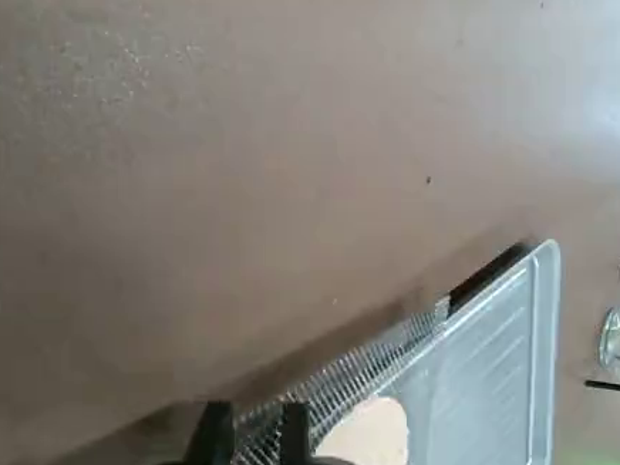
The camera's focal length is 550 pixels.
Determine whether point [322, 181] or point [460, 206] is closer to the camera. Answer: Point [322, 181]
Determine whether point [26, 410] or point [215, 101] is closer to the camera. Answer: Point [26, 410]
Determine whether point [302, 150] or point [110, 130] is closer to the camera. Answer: Point [110, 130]
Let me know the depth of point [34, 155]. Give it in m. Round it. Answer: 0.12 m
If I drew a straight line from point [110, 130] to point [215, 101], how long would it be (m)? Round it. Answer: 0.03 m
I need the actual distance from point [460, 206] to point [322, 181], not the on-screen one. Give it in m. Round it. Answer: 0.10 m
